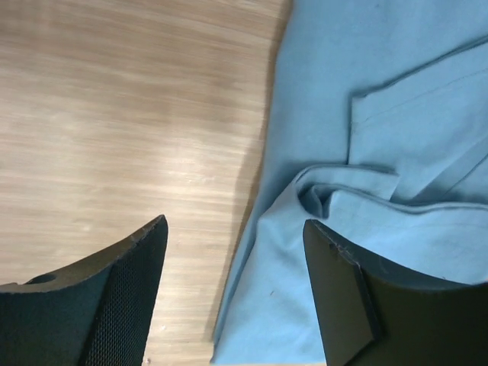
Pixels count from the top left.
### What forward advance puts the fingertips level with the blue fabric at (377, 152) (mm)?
Estimated 75 mm.

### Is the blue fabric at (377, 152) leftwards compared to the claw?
No

